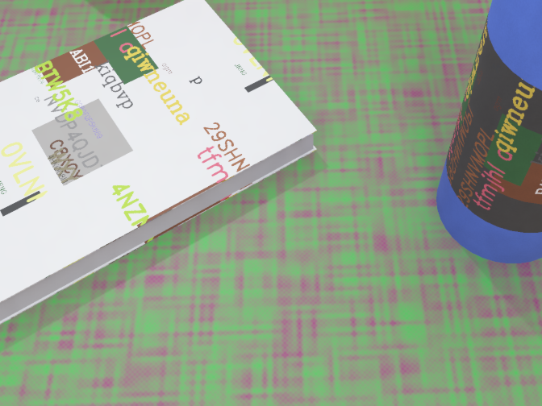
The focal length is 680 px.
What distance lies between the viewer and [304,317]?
409mm

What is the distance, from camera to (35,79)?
0.49 m

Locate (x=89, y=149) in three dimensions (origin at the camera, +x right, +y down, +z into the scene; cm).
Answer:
(-12.0, -3.6, 45.6)

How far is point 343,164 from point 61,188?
187 mm

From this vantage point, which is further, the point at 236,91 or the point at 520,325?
the point at 236,91

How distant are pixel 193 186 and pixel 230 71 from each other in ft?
0.33

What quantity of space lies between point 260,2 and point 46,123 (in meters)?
0.20

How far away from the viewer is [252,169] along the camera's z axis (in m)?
0.45

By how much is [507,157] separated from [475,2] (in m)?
0.25

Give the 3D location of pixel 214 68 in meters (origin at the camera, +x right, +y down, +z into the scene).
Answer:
(-0.041, -0.097, 0.489)

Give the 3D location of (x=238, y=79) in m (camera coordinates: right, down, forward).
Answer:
(-0.023, -0.088, 0.483)

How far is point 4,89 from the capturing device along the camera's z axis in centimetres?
48.8

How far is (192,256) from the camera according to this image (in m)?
0.43

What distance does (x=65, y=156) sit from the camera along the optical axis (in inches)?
17.88

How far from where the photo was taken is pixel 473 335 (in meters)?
0.40

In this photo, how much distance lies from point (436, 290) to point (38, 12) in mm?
389

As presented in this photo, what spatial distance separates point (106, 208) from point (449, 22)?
305 millimetres

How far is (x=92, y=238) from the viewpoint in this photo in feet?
1.38

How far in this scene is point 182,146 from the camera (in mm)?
454
